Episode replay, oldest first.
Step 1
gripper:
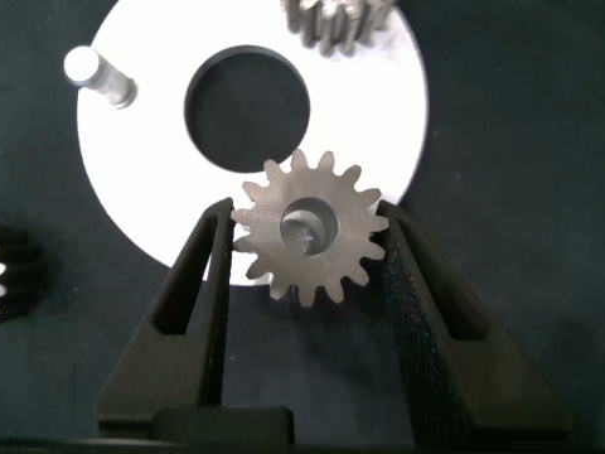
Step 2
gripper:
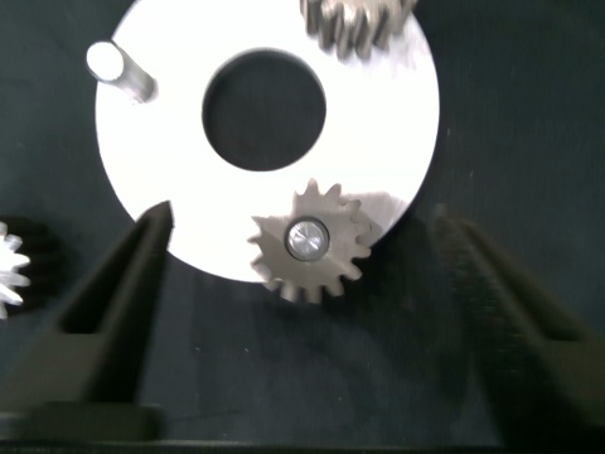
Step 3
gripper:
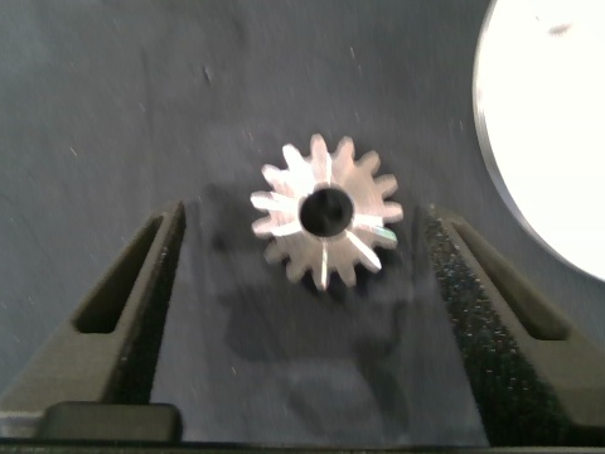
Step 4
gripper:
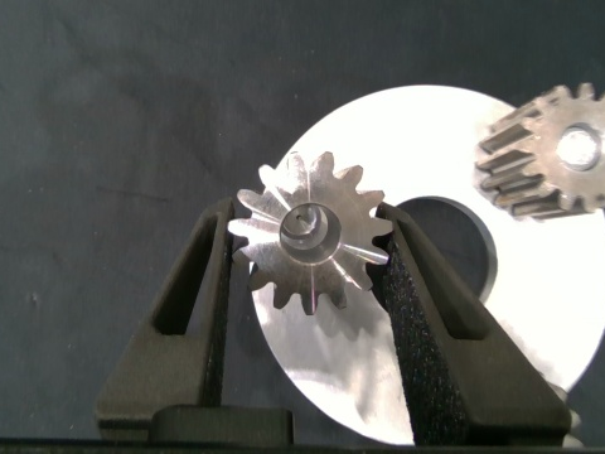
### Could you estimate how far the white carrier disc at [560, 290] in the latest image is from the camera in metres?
0.161 m

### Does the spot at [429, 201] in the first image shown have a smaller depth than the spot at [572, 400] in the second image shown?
no

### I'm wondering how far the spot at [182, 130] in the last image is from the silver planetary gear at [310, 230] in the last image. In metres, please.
0.084 m

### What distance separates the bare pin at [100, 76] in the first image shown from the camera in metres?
0.134 m

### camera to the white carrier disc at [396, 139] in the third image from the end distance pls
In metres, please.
0.161 m

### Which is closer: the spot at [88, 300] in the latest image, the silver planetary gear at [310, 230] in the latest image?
the silver planetary gear at [310, 230] in the latest image

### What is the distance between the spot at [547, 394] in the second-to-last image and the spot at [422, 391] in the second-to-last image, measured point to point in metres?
0.082 m

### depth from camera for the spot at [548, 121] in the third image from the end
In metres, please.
0.171 m

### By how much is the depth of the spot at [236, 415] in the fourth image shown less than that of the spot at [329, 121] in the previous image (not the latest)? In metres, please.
0.076 m

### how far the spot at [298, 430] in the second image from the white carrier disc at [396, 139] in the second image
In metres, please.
0.125 m

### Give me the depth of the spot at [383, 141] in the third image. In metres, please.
0.138 m

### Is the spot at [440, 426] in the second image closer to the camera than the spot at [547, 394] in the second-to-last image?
no

